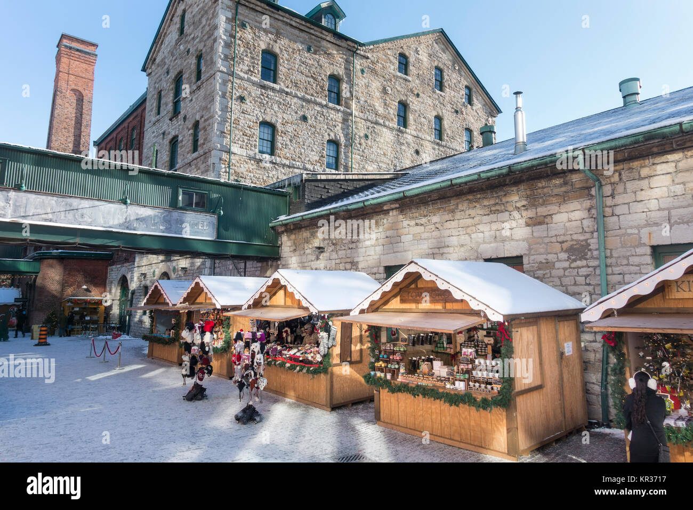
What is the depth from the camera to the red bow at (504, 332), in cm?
678.1
